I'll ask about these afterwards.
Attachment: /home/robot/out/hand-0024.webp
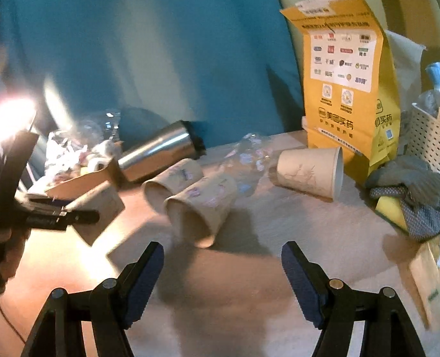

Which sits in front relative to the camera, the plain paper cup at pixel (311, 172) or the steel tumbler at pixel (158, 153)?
the plain paper cup
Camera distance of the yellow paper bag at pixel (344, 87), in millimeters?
206 mm
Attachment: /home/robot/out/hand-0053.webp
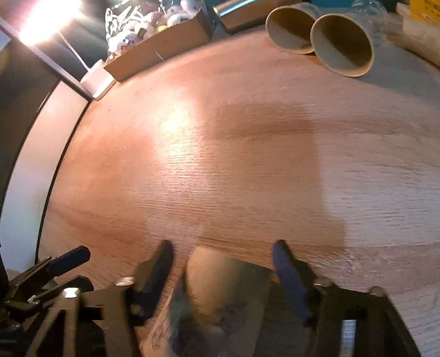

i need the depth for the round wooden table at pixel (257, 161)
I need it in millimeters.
172 mm
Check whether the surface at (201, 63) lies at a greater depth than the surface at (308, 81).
yes
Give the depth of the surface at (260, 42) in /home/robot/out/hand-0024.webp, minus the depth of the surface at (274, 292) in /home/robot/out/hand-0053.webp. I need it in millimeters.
207 mm
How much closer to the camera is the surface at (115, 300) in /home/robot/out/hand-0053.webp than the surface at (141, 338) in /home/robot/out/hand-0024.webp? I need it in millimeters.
86 mm
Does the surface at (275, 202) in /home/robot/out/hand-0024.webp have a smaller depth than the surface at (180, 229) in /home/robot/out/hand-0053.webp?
no
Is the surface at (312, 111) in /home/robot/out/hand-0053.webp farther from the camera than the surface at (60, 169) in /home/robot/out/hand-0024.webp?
no
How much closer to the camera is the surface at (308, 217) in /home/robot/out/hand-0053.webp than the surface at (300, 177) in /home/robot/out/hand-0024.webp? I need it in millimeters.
105 mm
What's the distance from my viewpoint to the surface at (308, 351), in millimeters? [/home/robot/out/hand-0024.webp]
109 mm
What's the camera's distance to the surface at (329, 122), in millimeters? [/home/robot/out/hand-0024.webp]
262 mm
